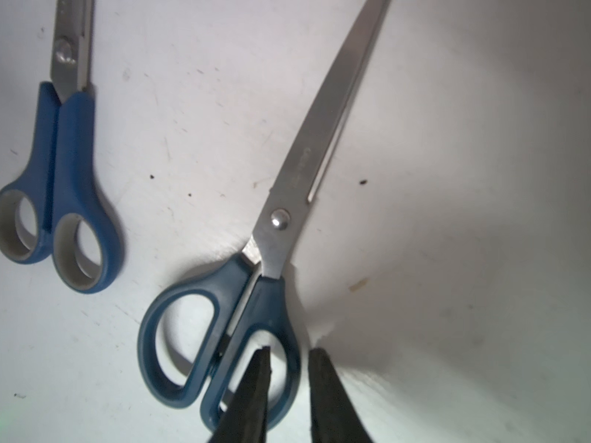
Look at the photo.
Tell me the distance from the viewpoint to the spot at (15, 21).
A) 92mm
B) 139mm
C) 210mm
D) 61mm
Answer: A
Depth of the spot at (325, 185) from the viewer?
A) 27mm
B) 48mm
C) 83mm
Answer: C
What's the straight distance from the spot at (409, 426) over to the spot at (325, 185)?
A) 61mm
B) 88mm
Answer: B
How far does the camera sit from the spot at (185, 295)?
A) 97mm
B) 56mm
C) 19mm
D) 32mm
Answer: A
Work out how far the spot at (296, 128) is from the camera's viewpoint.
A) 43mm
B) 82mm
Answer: B
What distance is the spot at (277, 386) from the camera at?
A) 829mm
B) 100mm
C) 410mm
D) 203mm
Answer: B
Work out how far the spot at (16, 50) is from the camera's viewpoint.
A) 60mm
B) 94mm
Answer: B
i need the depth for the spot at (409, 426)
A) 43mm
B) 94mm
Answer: B
